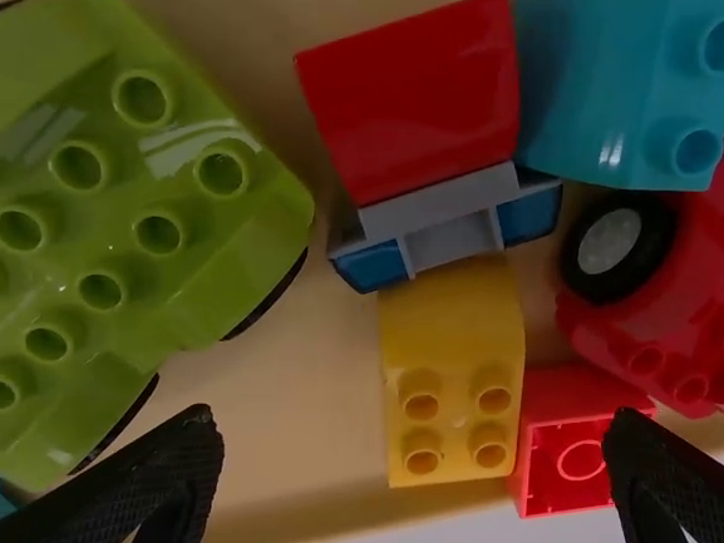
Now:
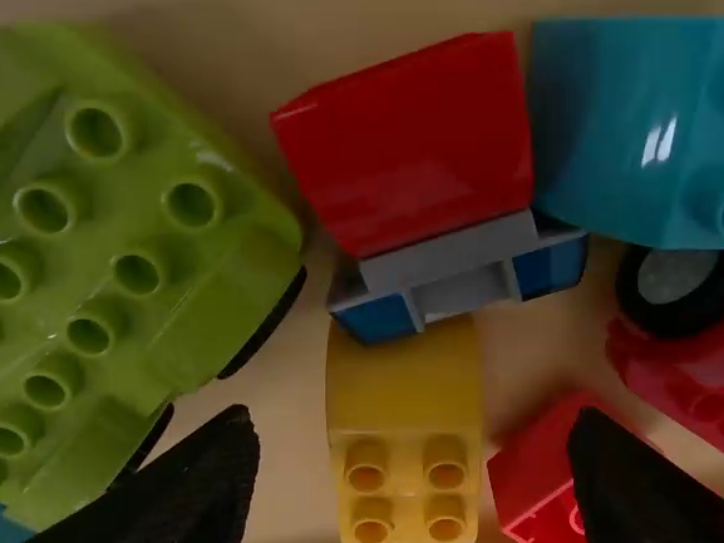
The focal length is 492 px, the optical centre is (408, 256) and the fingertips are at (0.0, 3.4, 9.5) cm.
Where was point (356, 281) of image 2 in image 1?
[353, 232]
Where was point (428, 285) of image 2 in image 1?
[421, 231]
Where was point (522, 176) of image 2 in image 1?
[510, 126]
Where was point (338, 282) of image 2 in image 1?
[334, 234]
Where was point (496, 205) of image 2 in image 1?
[485, 154]
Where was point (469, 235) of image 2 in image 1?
[460, 183]
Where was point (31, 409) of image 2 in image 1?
[28, 363]
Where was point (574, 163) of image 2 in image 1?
[550, 118]
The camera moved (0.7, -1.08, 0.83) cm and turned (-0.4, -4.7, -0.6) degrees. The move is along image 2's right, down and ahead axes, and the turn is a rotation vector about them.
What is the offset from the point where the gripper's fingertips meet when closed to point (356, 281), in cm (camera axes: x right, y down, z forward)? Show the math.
Same point in image 1: (353, 232)
Lens distortion: small
Corrected for the turn = (353, 232) rotated by (0.4, 4.7, 0.6) degrees = (394, 228)
Parallax in y = 228 - 281 = -53 px
Pixels from centre = 228 - 256 = -28 px
Depth = (focal length * move down - pixels from centre * move ahead) / parallax = (492 * (-1.08) - (-28) * 0.83) / (-53) = (-531.36 - (-23.24)) / (-53) = -508.12 / (-53) = 9.6 cm
Right of the camera = (x - centre x) * depth / focal length = (356 - 408) * 9.6 / 492 = -1.0 cm
Down from the camera = (y - centre y) * depth / focal length = (281 - 256) * 9.6 / 492 = 0.5 cm
Offset = (right, down, depth) - fingertips = (-1.0, 0.5, 9.6) - (0.0, 3.4, 9.5) = (-1.0, -2.9, 0.1) cm
Between the fingers? no
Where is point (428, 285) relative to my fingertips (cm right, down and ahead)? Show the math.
Same point in image 1: (421, 231)
Lens distortion: small
Corrected for the turn = (421, 231) rotated by (0.4, 4.7, 0.6) degrees = (462, 228)
Parallax in y = 228 - 285 = -57 px
Pixels from centre = 228 - 256 = -28 px
Depth = (focal length * move down - pixels from centre * move ahead) / parallax = (492 * (-1.08) - (-28) * 0.83) / (-57) = (-531.36 - (-23.24)) / (-57) = -508.12 / (-57) = 8.9 cm
Right of the camera = (x - centre x) * depth / focal length = (428 - 408) * 8.9 / 492 = 0.4 cm
Down from the camera = (y - centre y) * depth / focal length = (285 - 256) * 8.9 / 492 = 0.5 cm
Offset = (right, down, depth) - fingertips = (0.4, 0.5, 8.9) - (0.0, 3.4, 9.5) = (0.4, -2.9, -0.6) cm
Between the fingers? no
